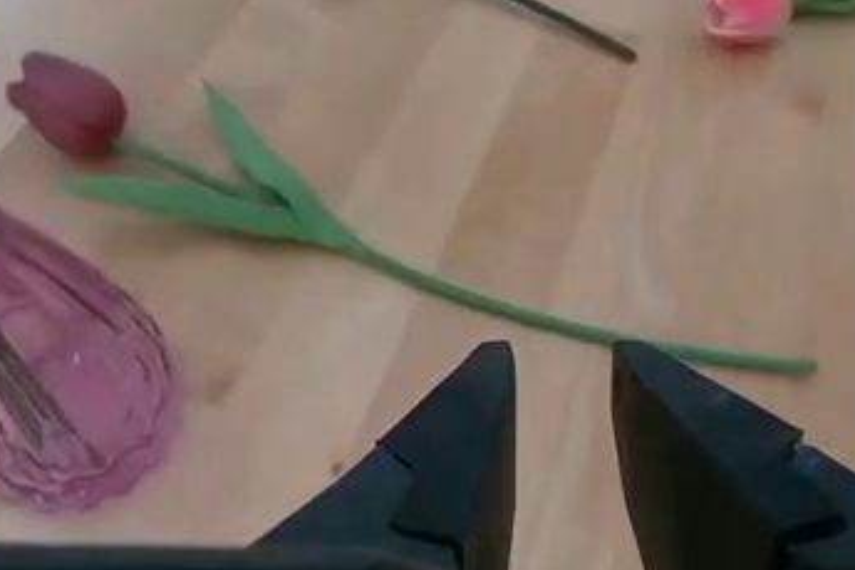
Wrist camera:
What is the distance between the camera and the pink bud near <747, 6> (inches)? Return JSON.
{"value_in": 15.8}

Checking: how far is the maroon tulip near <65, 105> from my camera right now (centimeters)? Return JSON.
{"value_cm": 32.4}

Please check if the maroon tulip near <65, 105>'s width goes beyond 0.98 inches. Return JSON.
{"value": true}

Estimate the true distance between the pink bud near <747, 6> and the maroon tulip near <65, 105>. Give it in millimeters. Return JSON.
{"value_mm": 317}

